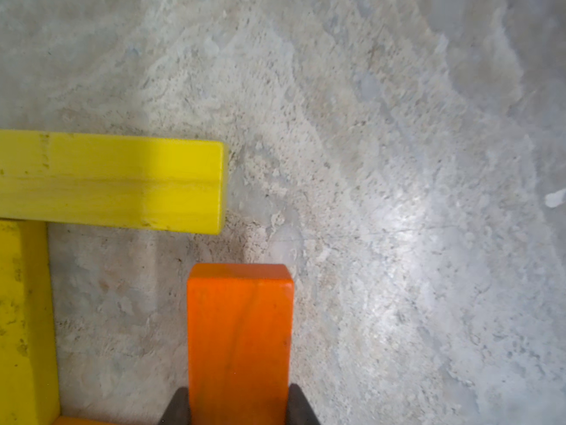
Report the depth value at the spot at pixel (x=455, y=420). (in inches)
5.1in.
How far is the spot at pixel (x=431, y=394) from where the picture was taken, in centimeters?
12.6cm.
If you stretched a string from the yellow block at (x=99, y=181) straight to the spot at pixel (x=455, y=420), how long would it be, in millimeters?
166mm.
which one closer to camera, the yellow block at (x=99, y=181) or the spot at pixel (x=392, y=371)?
The yellow block at (x=99, y=181).
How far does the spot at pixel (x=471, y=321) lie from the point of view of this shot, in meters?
0.122m.
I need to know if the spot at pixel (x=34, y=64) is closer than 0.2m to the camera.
Yep.
